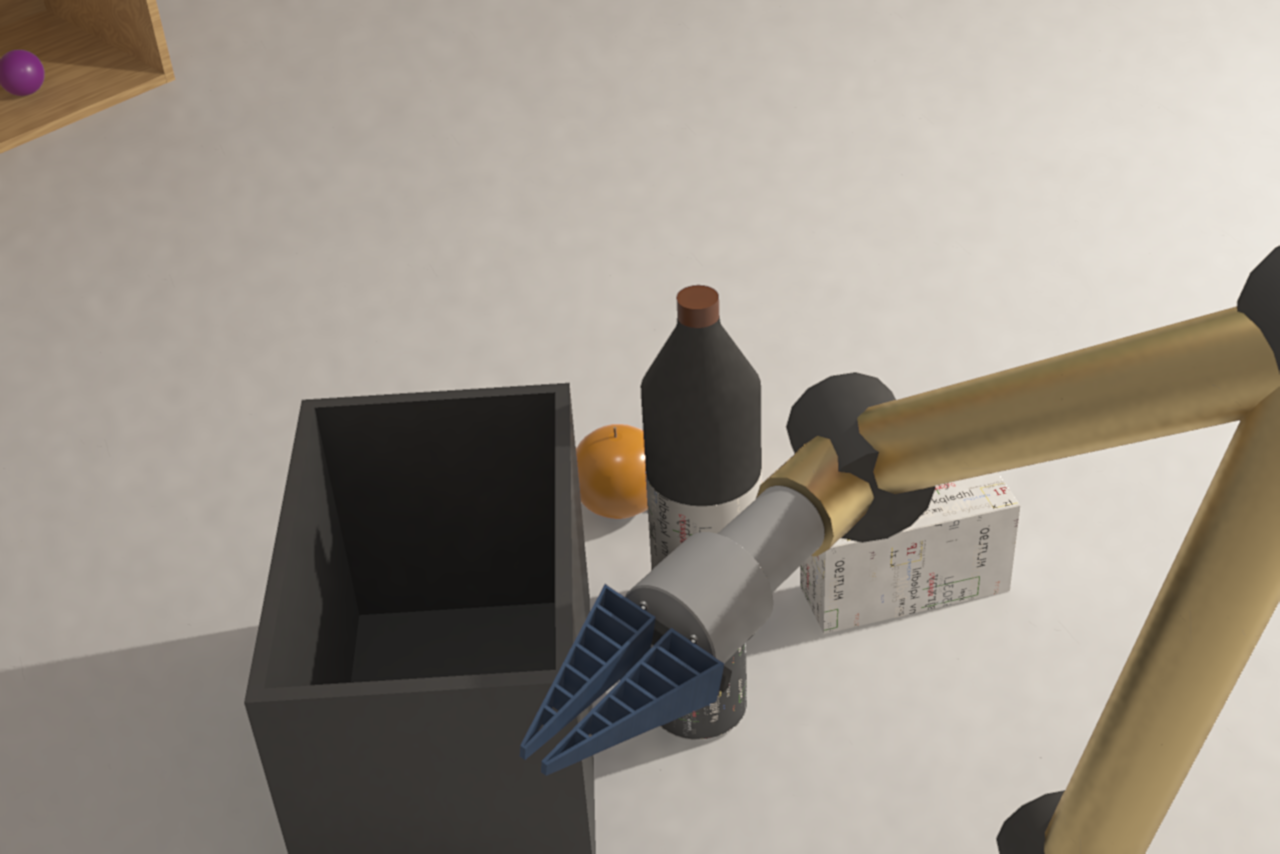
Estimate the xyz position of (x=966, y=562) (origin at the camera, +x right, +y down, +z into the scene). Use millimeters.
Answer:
(259, 107, 1335)

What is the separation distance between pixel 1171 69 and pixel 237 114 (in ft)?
3.75

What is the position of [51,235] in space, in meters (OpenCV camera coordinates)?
(-0.655, -0.213, 1.876)

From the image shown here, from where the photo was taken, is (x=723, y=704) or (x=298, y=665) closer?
(x=298, y=665)

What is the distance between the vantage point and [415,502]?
4.288ft

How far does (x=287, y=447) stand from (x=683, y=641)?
0.77 metres

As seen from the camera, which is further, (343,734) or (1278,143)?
(1278,143)

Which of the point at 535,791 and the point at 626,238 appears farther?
the point at 626,238

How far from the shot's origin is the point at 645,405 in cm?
121.0

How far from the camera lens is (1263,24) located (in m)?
2.13

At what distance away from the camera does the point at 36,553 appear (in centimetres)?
146.4

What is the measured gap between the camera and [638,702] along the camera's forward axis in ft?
2.86

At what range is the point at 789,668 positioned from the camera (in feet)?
4.32

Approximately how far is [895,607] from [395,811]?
455 mm

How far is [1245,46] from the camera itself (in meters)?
2.09

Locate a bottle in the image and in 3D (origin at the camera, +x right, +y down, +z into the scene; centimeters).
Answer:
[699, 427], at (4.2, 0.0, 118.9)

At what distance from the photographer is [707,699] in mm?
892

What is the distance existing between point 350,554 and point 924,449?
0.56 m
